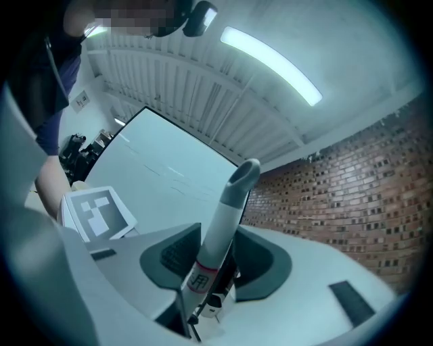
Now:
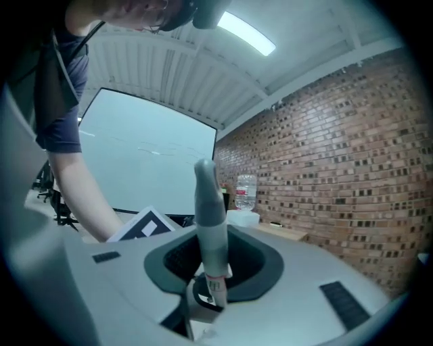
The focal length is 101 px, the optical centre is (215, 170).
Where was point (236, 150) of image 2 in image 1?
[264, 195]
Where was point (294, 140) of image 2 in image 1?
[329, 199]
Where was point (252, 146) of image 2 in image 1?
[282, 196]
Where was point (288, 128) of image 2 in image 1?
[324, 184]
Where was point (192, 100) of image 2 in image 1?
[228, 135]
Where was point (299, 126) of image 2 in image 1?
[336, 185]
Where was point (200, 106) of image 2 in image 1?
[235, 143]
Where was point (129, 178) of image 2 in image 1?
[153, 215]
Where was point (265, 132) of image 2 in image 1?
[299, 184]
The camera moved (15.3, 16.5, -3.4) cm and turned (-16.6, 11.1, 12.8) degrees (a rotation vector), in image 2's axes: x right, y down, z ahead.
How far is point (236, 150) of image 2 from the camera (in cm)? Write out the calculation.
Same point in image 1: (264, 195)
Lens distortion: small
Without the rotation = (264, 195) rotated by (16.6, -11.1, -12.8) degrees = (242, 156)
Shift in x = 242 - 236 = 6 px, too small to triangulate
Depth by eye ≈ 201.1 cm
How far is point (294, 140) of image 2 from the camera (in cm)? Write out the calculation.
Same point in image 1: (329, 199)
Lens distortion: too large to triangulate
Depth by eye ≈ 100.7 cm
